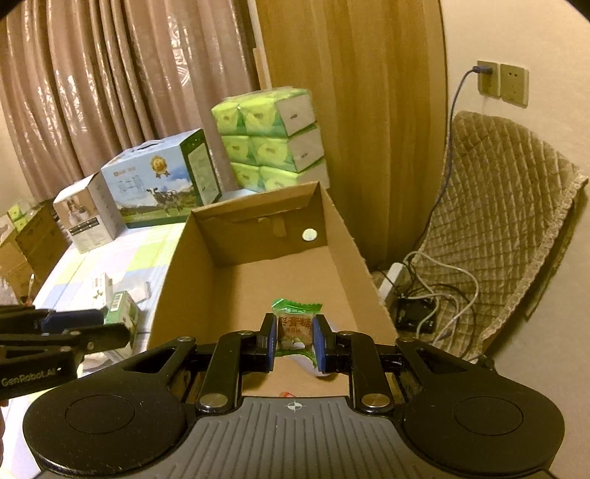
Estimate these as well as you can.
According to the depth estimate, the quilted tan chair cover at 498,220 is 48.8 centimeters from the camera.
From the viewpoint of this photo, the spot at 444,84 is 59.7 centimeters away.
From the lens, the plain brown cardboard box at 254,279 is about 45.6 centimeters away.
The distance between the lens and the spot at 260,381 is 31.5 centimeters.
